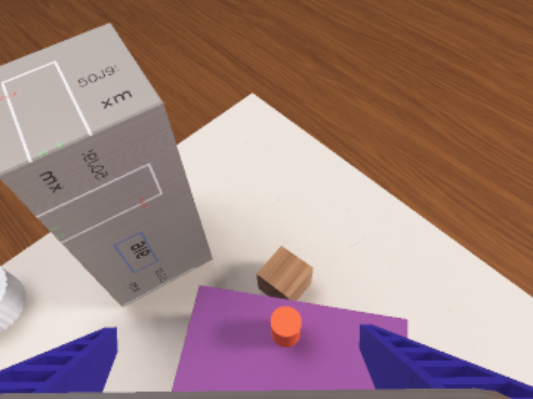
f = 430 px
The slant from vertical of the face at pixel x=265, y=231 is 90 degrees.
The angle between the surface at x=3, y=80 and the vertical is 90 degrees.
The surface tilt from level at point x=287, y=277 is 0 degrees.
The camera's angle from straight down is 33 degrees.
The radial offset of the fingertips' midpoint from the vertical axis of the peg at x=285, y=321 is 0.04 m.
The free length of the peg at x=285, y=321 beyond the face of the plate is 0.02 m.
